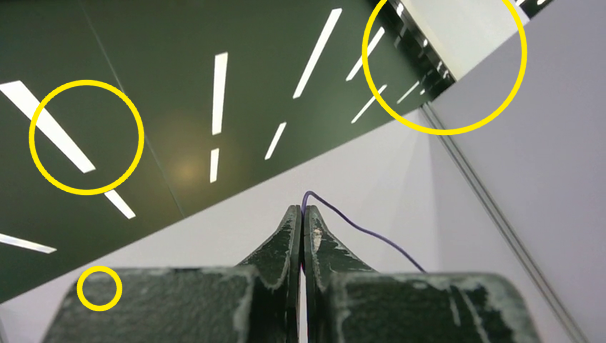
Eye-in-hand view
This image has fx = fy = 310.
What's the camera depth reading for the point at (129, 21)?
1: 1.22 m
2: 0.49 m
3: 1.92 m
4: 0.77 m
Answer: 3
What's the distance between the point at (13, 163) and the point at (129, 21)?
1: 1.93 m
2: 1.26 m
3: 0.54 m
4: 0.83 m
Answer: 2
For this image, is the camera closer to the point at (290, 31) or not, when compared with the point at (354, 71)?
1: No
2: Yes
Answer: 2
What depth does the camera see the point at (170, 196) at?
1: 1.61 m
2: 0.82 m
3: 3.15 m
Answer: 3
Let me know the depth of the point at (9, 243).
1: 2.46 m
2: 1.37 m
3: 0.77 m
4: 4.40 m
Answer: 1
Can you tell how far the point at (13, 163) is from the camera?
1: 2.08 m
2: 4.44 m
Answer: 1
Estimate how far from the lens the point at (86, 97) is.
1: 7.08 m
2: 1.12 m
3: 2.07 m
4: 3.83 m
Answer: 3
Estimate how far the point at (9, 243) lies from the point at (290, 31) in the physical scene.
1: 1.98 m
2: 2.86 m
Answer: 2
